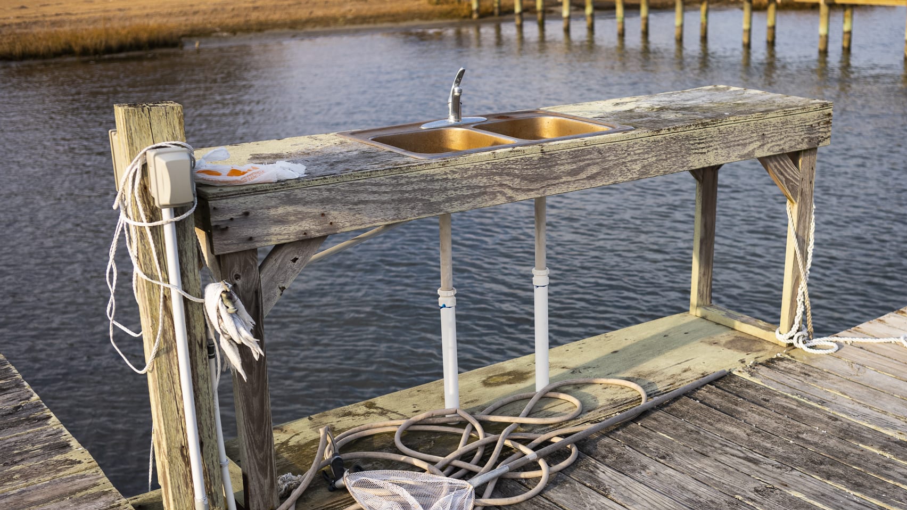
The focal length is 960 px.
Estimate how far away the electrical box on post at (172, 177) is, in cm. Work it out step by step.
Edge pixels: (169, 147), (169, 207)
True span: about 18.1 cm
Apparent span = 207 - 147 = 60 px
Distance from the camera = focal length * true span / apparent span = 960 * 18.1 / 60 = 289.6 cm
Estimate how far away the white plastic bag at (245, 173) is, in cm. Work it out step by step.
Edge pixels: (195, 165), (305, 166)
True span: about 37.8 cm
Apparent span = sqrt((305 - 195)^2 + (166 - 165)^2) = 110 px
Distance from the camera = focal length * true span / apparent span = 960 * 37.8 / 110 = 329.9 cm
